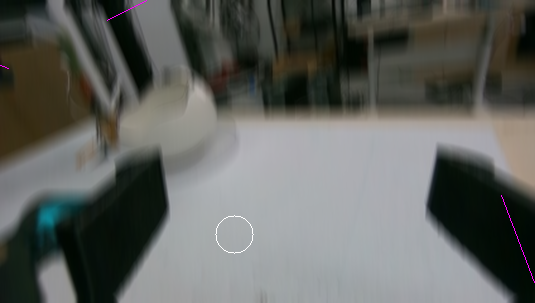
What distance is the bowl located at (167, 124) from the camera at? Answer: 1.0 ft.
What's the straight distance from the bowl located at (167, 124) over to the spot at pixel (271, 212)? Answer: Roughly 0.5 ft in a straight line.
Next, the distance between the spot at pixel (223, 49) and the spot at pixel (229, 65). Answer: That's roughly 0.6 ft.
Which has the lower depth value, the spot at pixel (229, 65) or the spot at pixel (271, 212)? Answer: That's the spot at pixel (271, 212).
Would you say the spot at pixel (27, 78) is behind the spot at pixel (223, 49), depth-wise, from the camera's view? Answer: No.
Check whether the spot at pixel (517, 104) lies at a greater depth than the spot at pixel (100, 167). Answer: Yes.
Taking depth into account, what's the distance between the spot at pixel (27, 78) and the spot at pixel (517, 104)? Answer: Somewhere around 9.3 ft.
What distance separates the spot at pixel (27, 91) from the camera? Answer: Approximately 5.2 ft.
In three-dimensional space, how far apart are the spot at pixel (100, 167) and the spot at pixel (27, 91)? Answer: Looks like 5.4 ft.
